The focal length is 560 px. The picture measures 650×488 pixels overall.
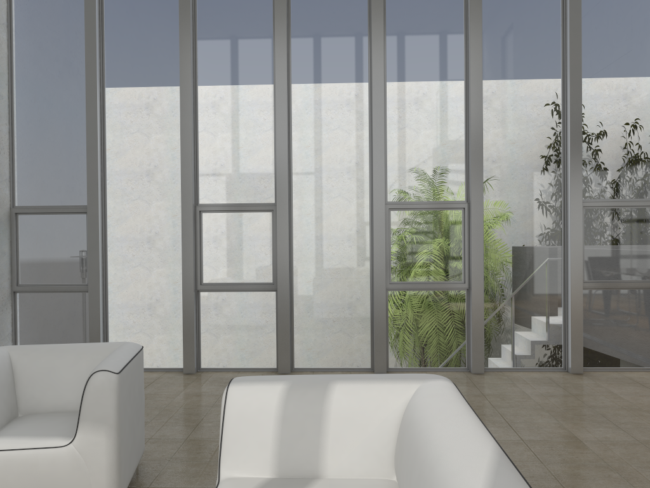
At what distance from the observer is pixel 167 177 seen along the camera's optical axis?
5488mm

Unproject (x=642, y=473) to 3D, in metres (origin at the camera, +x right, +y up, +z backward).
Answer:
(1.71, -1.24, -3.04)

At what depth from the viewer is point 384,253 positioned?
5.30m

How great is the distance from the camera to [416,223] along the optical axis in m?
5.40

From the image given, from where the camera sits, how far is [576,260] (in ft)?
17.2

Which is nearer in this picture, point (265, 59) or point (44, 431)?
point (44, 431)

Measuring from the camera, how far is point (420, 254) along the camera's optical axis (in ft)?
17.7

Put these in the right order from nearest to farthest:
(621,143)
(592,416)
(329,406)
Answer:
(329,406) → (592,416) → (621,143)

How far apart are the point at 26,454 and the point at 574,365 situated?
457 centimetres

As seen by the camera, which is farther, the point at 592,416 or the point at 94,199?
the point at 94,199

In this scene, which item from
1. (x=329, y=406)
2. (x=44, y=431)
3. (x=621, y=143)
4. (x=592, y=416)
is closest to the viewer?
(x=329, y=406)

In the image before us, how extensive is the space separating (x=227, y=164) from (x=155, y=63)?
47.9 inches

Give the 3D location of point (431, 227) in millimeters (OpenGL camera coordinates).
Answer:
(1025, 161, -5397)

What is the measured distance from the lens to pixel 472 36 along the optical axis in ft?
17.2

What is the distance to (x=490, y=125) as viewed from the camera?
17.6ft

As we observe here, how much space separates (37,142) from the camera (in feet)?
18.2

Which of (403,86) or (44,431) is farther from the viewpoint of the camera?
(403,86)

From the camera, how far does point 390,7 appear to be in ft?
17.7

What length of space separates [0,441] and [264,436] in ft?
4.23

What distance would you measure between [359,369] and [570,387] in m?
1.87

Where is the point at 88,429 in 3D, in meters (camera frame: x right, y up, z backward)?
(-1.06, -0.84, -2.53)

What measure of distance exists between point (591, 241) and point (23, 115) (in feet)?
18.5

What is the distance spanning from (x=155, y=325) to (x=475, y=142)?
11.6 feet
